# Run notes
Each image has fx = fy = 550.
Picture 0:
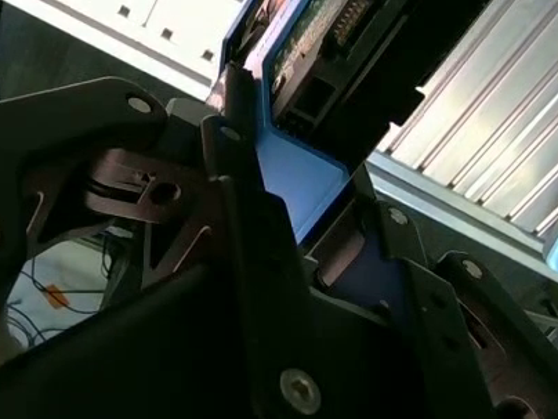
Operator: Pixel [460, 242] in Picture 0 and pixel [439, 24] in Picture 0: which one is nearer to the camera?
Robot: Pixel [439, 24] in Picture 0.
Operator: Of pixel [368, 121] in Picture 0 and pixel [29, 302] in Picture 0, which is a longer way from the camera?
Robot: Pixel [29, 302] in Picture 0.
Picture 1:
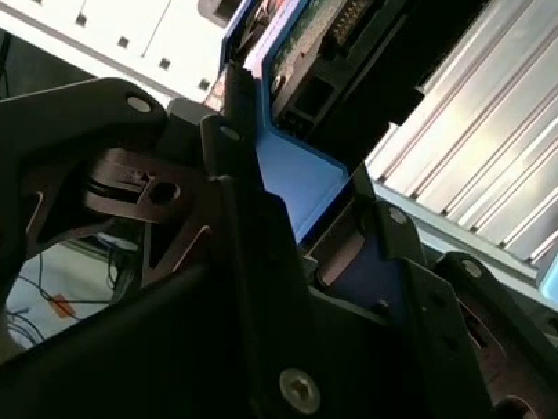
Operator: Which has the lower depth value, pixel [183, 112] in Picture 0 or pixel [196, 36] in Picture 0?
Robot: Pixel [183, 112] in Picture 0.
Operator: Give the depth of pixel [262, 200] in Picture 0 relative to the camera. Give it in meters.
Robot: ~0.096 m.
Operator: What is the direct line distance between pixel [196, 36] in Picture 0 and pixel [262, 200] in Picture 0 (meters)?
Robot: ~0.398 m.
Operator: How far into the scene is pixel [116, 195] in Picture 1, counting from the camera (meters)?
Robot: ~0.105 m.
